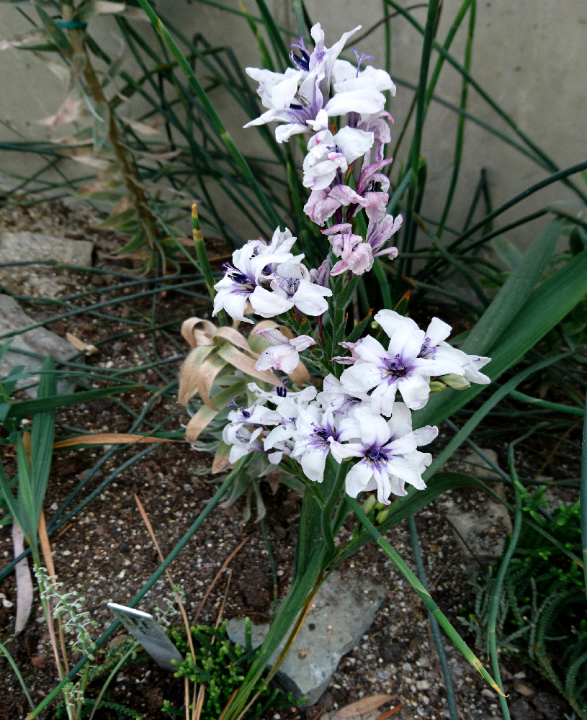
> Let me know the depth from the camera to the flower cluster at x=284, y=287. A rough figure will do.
The depth is 31 centimetres.
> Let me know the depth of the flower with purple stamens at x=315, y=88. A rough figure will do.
The depth is 29 centimetres.
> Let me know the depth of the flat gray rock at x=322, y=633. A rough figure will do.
The depth is 44 centimetres.
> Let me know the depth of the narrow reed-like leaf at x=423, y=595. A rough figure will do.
The depth is 32 centimetres.
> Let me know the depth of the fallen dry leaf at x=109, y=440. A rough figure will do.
The depth is 50 centimetres.
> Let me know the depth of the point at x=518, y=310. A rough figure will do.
The depth is 43 centimetres.
